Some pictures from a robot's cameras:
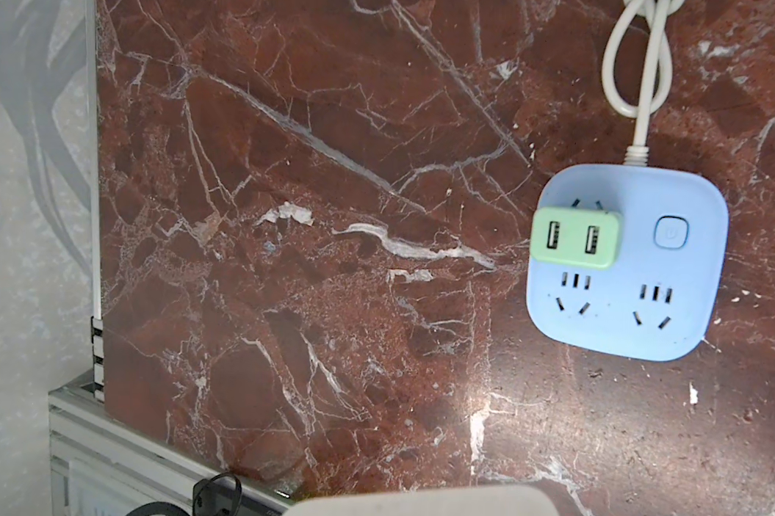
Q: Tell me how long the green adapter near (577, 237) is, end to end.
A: 4.1cm
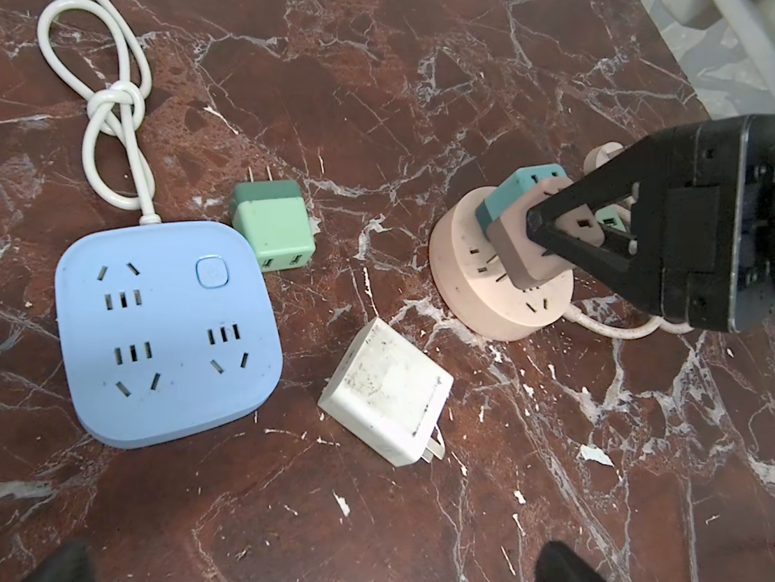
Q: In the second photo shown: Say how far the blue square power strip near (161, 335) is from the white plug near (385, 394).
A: 11.7cm
